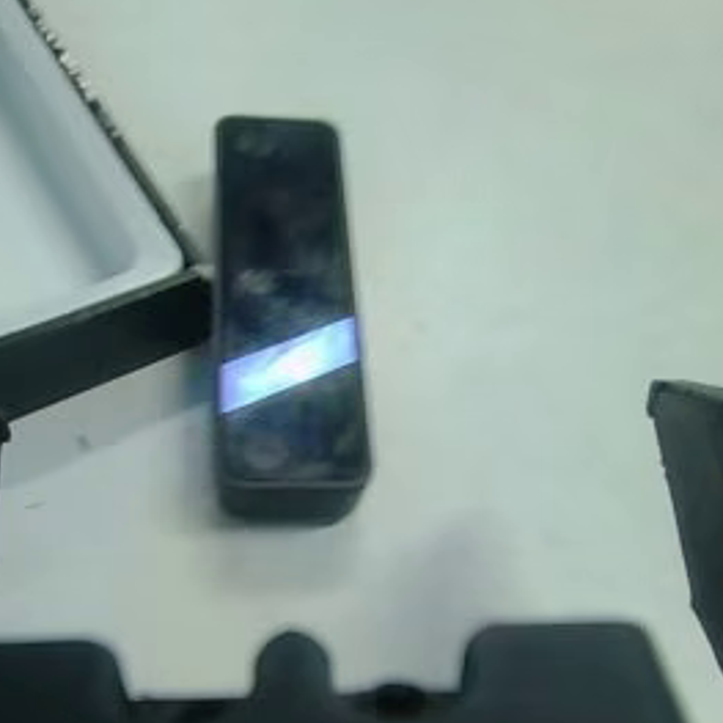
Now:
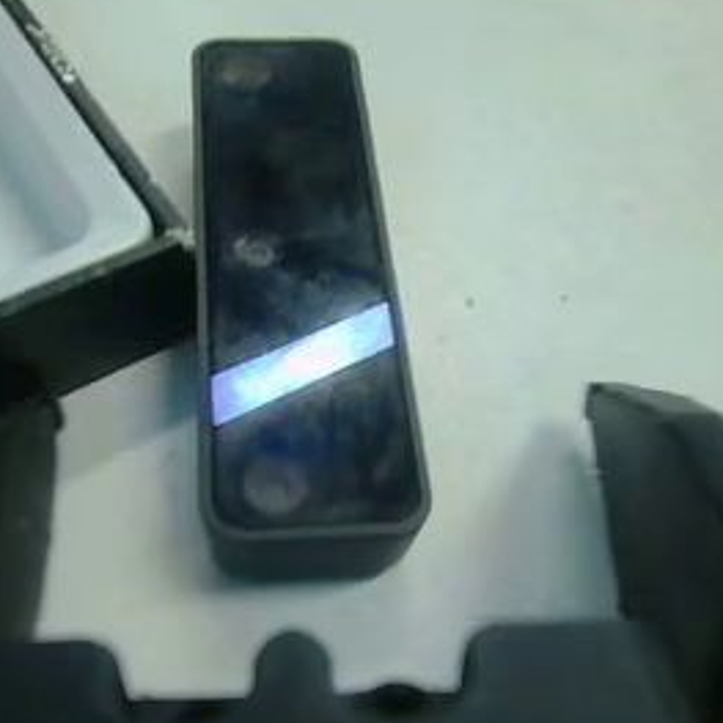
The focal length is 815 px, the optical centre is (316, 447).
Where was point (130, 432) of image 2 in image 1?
[156, 411]
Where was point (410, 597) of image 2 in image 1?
[359, 540]
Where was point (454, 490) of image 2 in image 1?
[397, 465]
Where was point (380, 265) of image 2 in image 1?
[350, 296]
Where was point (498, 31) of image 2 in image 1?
[459, 106]
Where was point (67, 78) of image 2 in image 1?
[116, 136]
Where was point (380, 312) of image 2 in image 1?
[347, 331]
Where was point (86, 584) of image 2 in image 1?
[122, 519]
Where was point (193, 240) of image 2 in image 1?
[212, 272]
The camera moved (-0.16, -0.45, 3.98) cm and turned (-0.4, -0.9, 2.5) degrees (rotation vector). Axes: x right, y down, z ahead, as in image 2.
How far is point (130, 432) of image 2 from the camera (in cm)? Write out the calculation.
Same point in image 1: (156, 411)
Lens distortion: small
Without the rotation = (156, 411) rotated by (0.4, 0.9, -2.5) degrees = (168, 412)
Parallax in x = 168 - 130 = 38 px
Pixels from centre = 168 - 316 = -148 px
Depth = (focal length × move right - pixels from centre × move ahead) / parallax = (815 × (-0.16) - (-148) × 3.98) / 38 = (-130.4 - (-589.04)) / 38 = 458.64 / 38 = 12.1 cm
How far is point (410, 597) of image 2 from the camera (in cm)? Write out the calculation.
Same point in image 1: (359, 540)
Lens distortion: small
Without the rotation = (359, 540) rotated by (0.4, 0.9, -2.5) degrees = (376, 532)
Parallax in y = 532 - 597 = -65 px
Pixels from centre = 532 - 447 = 85 px
Depth = (focal length × move down - pixels from centre × move ahead) / parallax = (815 × (-0.45) - 85 × 3.98) / (-65) = (-366.75 - 338.3) / (-65) = -705.05 / (-65) = 10.8 cm
